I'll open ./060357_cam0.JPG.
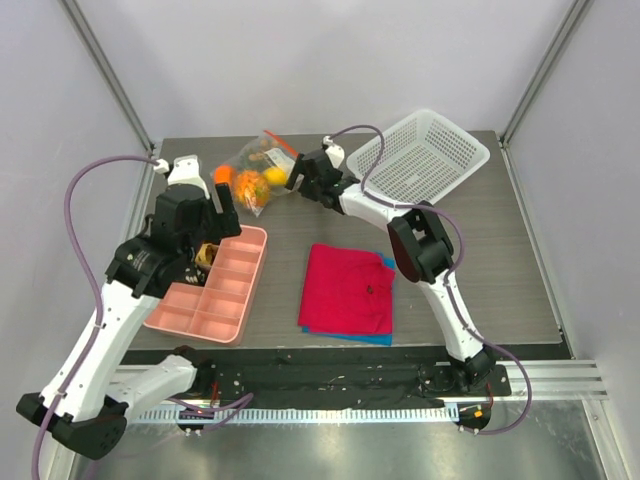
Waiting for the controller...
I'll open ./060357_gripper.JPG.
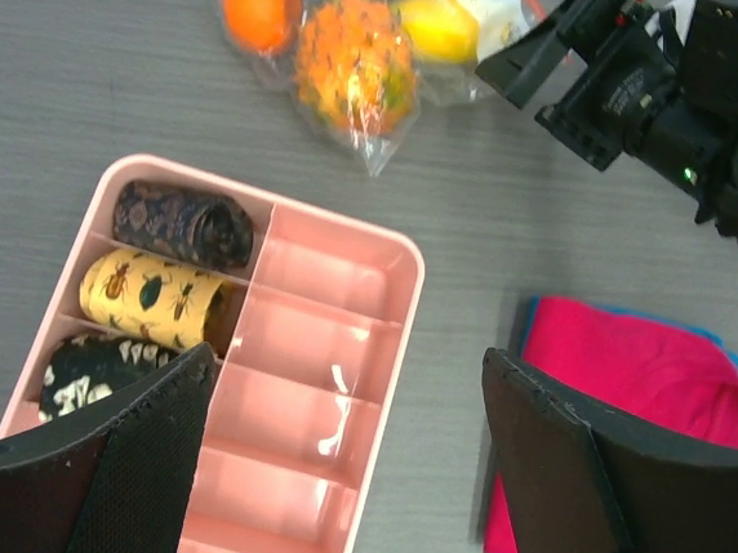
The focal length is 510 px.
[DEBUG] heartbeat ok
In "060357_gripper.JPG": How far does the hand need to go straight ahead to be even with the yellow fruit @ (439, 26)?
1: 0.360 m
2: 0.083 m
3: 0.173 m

1

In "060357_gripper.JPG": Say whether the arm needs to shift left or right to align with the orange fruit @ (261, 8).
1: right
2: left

2

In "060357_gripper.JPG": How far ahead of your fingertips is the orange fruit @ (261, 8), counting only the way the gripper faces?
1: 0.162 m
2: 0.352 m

2

